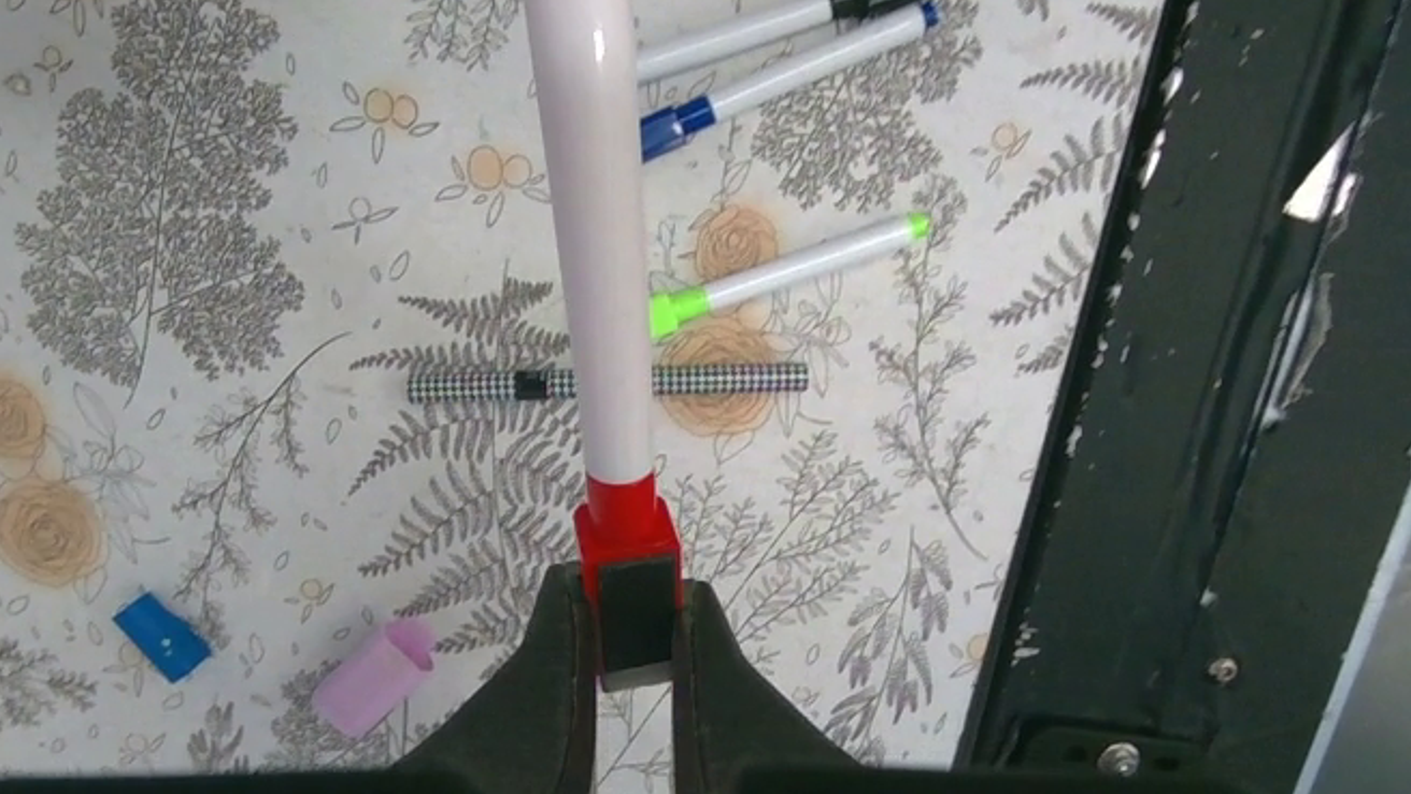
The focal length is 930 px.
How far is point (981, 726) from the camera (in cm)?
34.3
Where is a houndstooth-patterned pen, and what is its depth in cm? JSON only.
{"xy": [732, 377], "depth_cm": 29.7}
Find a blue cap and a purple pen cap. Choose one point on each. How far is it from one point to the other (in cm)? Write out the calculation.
Blue cap: at (162, 635), depth ≈ 31.5 cm
Purple pen cap: at (360, 693), depth ≈ 31.4 cm
Difference across the image ≈ 7.2 cm
Depth difference = 31.5 − 31.4 = 0.1 cm
Distance = √(difference across the image² + depth difference²) = √(7.2² + 0.1²) = 7.2 cm
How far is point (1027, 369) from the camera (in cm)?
30.6
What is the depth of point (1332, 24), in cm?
27.7
